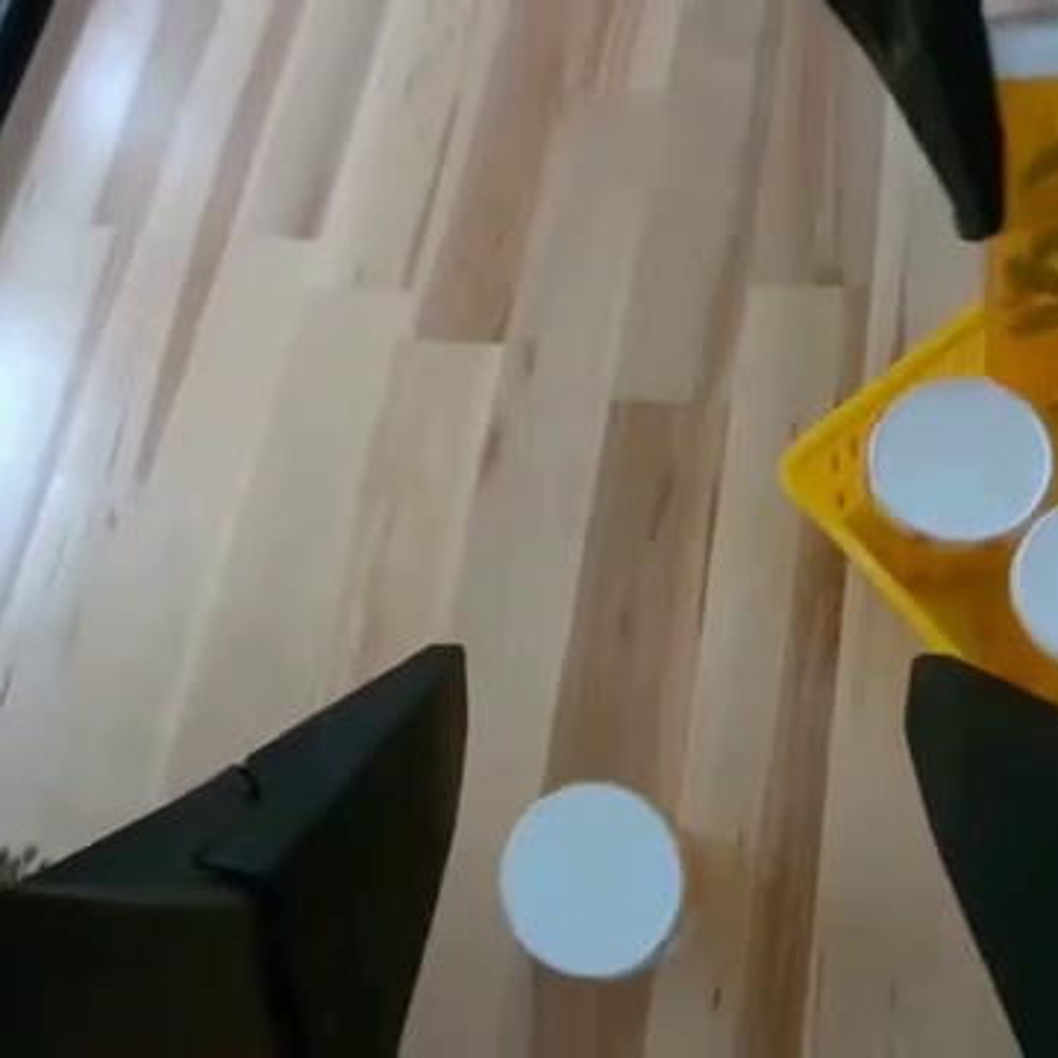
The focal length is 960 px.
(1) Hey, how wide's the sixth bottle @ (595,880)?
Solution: 4.5 centimetres
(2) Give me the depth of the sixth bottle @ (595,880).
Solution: 22.8 centimetres
